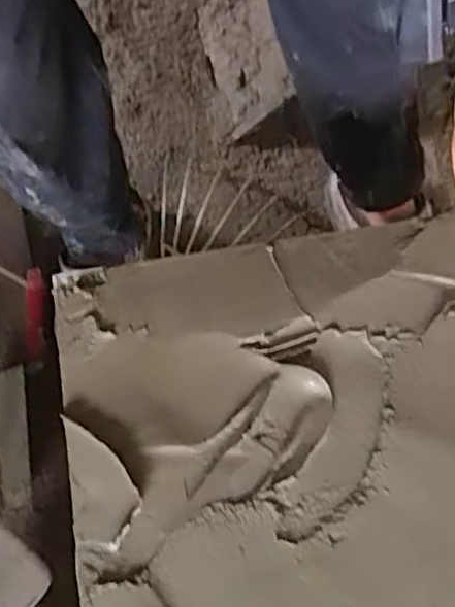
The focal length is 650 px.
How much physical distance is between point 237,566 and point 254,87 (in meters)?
0.82

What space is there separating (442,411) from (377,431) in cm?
5.6

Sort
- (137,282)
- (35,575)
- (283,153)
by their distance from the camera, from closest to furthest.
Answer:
1. (35,575)
2. (137,282)
3. (283,153)

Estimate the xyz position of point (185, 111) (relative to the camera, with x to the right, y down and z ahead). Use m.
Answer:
(-0.071, -0.298, 1.119)

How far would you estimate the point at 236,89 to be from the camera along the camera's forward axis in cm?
111.6

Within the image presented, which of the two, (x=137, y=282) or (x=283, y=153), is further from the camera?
(x=283, y=153)

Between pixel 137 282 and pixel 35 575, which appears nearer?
pixel 35 575

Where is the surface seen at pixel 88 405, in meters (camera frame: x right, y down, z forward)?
(-0.119, 0.090, 0.540)

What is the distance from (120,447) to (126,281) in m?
0.16

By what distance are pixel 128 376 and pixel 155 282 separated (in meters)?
0.09

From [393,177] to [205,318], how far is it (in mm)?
394

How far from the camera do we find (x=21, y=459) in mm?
846

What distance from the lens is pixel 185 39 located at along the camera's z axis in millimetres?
1193

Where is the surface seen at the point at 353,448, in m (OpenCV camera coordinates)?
(0.102, 0.122, 0.521)

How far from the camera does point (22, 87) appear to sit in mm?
495

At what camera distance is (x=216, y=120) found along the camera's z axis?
1.11 m

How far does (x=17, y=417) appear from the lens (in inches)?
33.99

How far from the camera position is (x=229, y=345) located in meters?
0.56

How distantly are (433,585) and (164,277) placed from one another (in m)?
0.34

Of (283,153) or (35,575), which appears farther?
(283,153)

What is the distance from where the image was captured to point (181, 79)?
1.15m

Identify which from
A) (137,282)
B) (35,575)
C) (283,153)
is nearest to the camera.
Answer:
(35,575)

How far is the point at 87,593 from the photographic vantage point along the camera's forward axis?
0.48 meters
